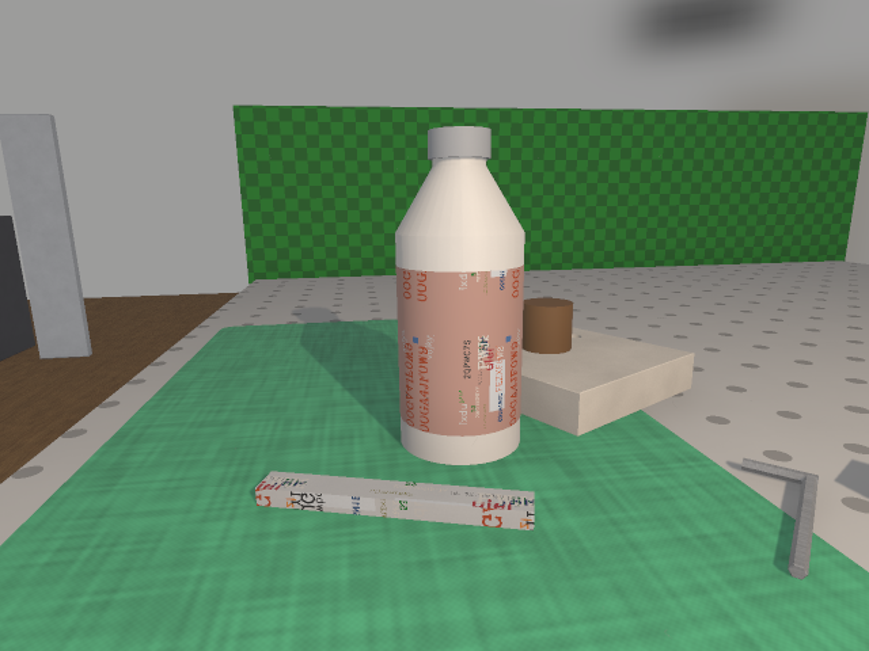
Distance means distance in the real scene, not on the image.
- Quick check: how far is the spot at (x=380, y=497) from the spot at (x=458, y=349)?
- About 7 cm.
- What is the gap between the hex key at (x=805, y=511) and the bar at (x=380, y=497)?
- About 8 cm.
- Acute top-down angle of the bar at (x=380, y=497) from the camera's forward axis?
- About 80 deg.
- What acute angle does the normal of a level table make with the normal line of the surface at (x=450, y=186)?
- About 59 deg.
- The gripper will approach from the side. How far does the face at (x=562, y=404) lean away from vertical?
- About 0 deg.
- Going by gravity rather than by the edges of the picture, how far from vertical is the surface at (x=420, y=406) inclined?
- About 0 deg.
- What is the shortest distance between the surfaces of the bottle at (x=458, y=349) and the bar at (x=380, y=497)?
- About 3 cm.
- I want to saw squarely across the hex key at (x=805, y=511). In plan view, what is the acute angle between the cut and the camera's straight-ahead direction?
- About 53 deg.
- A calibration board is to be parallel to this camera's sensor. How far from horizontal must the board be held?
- About 77 deg.
